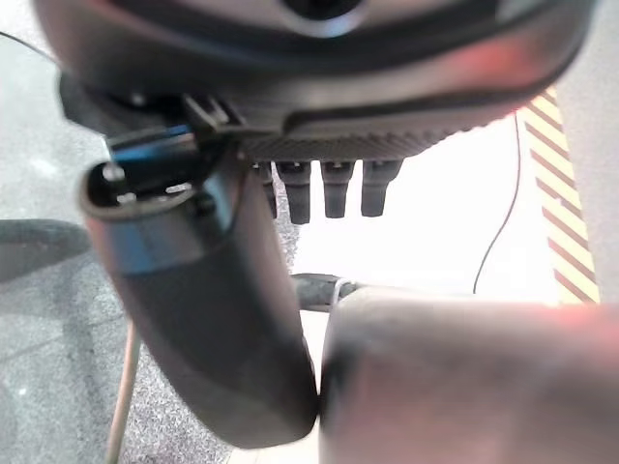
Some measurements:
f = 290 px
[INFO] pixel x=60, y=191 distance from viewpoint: 547 mm
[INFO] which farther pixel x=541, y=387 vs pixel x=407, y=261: Pixel x=407, y=261
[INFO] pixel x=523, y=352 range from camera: 72 mm
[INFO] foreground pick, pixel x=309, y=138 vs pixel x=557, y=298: Pixel x=309, y=138
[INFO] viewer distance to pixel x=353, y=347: 92 mm
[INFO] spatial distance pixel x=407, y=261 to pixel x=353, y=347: 479 mm
